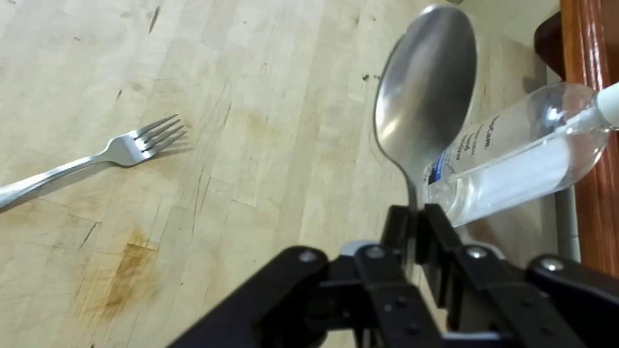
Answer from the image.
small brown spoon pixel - Not in this picture.
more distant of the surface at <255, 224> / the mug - No mug in this image.
